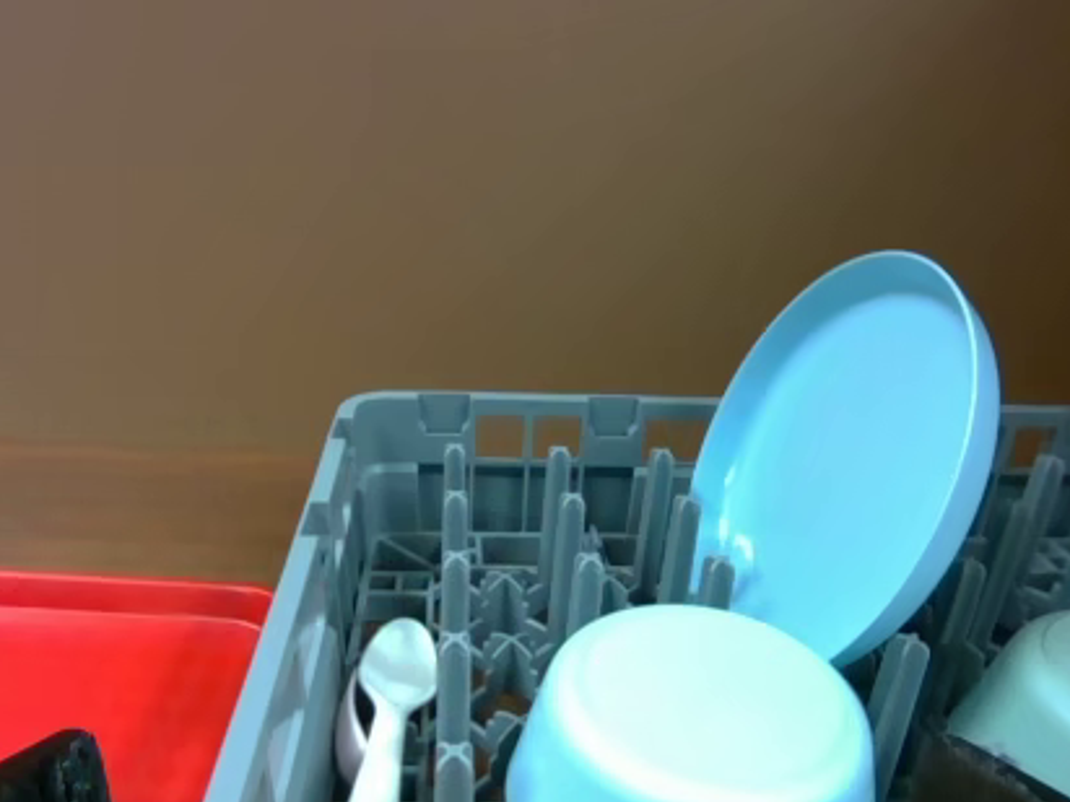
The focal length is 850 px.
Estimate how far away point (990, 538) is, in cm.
48.6
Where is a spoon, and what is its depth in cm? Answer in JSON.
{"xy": [380, 753], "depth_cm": 29.8}
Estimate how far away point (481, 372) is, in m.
0.609
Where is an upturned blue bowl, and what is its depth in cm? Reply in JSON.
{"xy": [697, 741], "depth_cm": 24.0}
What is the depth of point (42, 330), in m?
0.589
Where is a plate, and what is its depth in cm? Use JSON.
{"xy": [847, 445], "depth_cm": 36.9}
